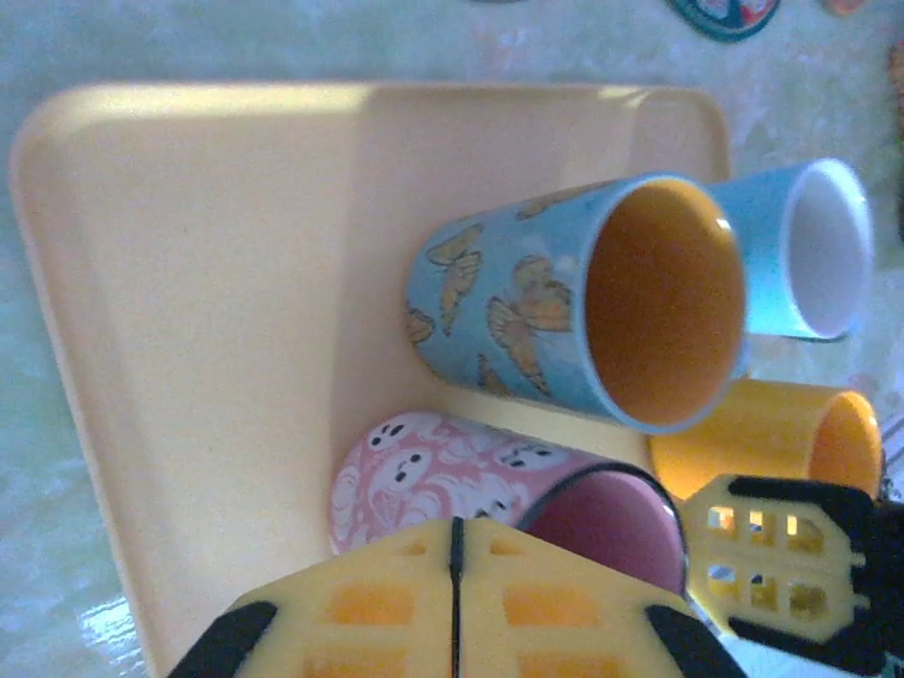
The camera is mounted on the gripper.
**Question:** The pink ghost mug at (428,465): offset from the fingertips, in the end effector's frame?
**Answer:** 0.4 inches left; 2.3 inches down; 3.1 inches forward.

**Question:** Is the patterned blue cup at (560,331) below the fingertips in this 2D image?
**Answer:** No.

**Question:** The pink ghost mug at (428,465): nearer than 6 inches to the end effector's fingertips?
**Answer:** Yes.

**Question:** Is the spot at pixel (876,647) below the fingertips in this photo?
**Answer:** Yes.

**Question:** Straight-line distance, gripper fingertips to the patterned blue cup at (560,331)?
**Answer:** 3.2 inches.

